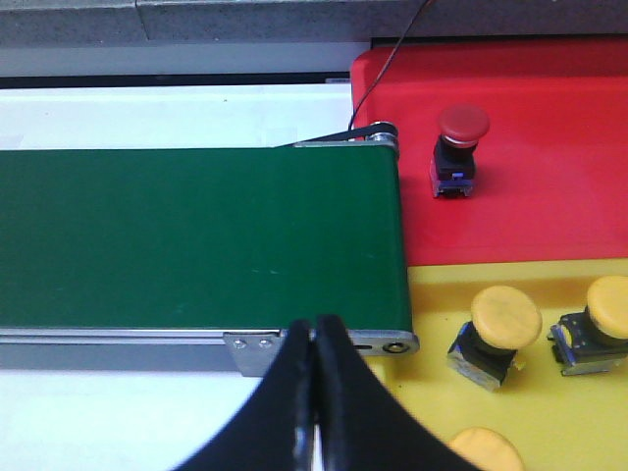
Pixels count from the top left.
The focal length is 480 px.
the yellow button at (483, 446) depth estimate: 231 mm
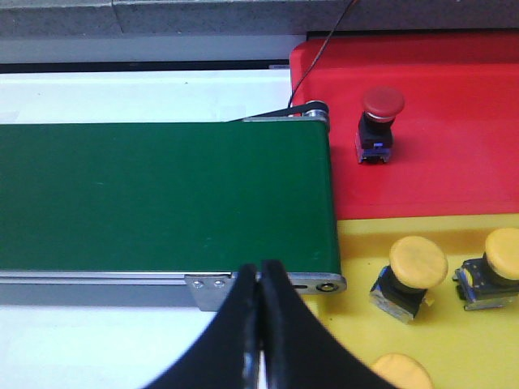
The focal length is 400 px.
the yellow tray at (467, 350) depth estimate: 303 mm
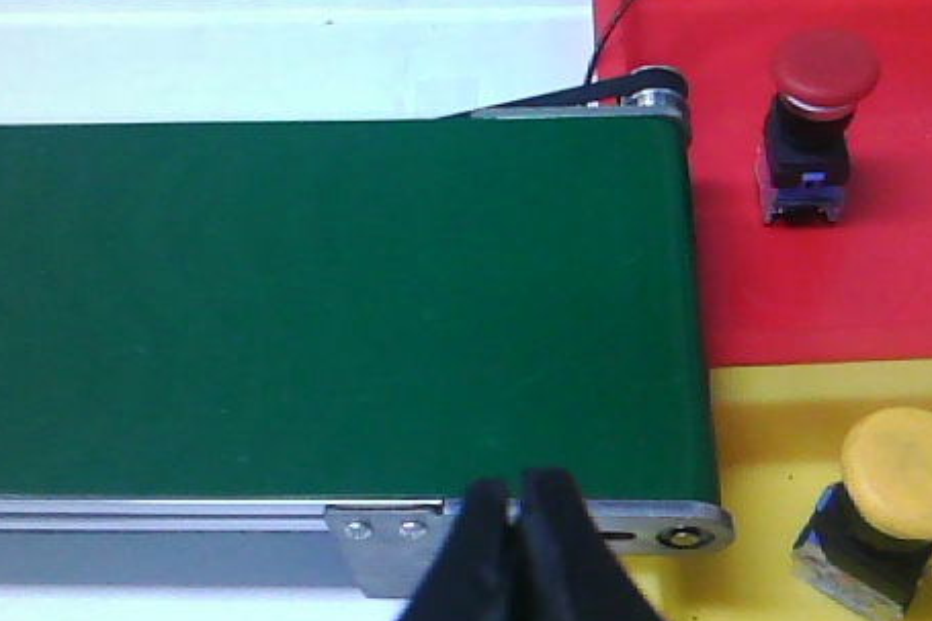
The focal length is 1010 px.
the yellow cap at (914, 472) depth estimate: 267 mm
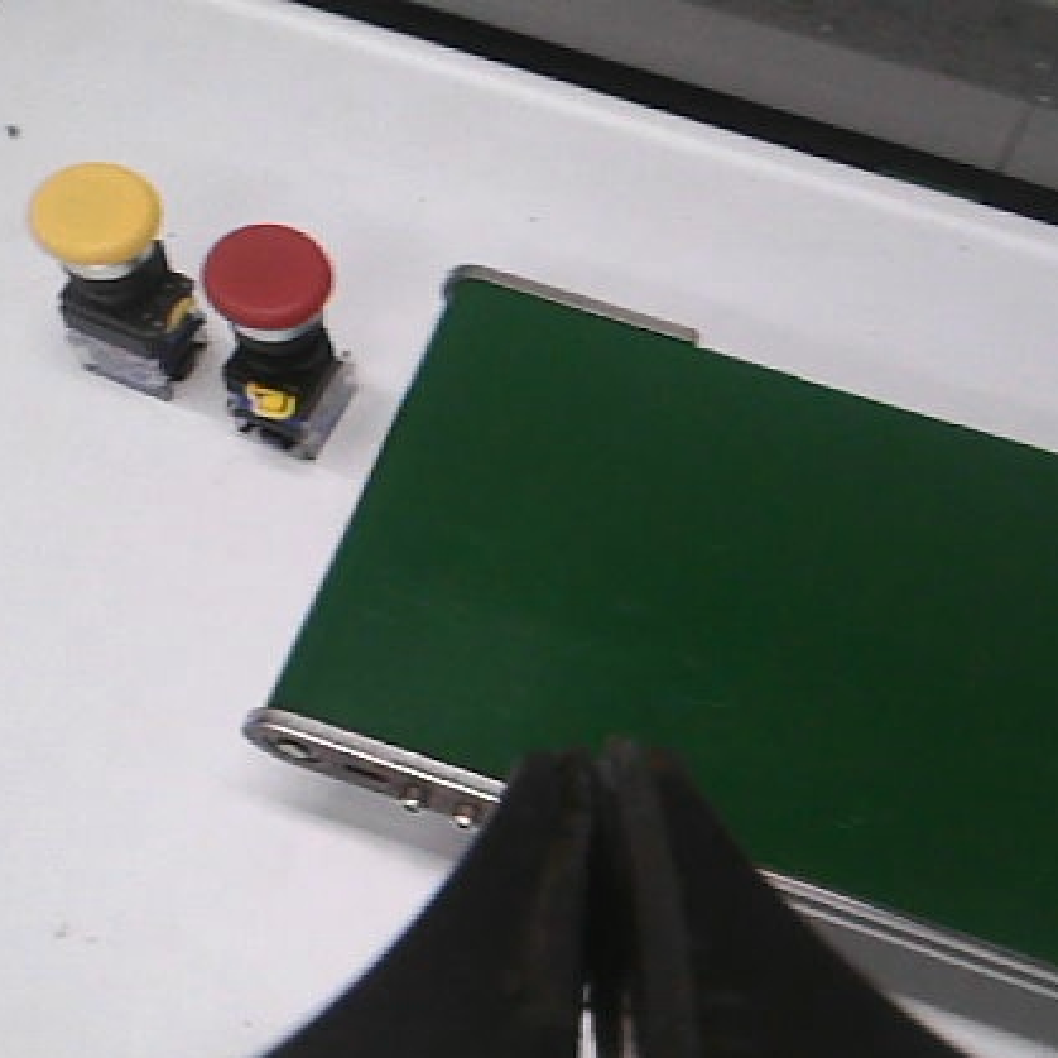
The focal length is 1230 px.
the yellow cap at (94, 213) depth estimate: 368 mm
